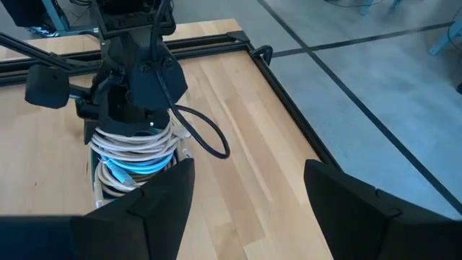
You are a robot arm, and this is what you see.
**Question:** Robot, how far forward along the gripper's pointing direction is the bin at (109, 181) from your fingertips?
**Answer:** around 21.4 cm

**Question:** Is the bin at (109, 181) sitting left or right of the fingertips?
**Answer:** left

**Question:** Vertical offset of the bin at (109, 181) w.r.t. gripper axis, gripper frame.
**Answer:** down 14.9 cm

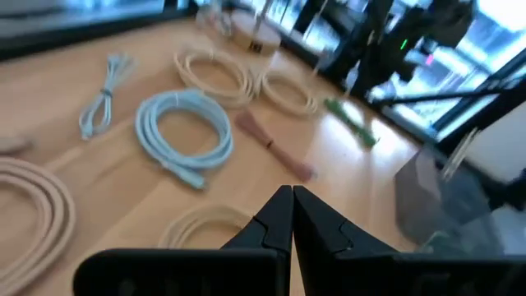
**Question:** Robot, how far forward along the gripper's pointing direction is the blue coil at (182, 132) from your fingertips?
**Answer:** around 26.5 cm

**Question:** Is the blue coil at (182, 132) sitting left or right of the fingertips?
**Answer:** left

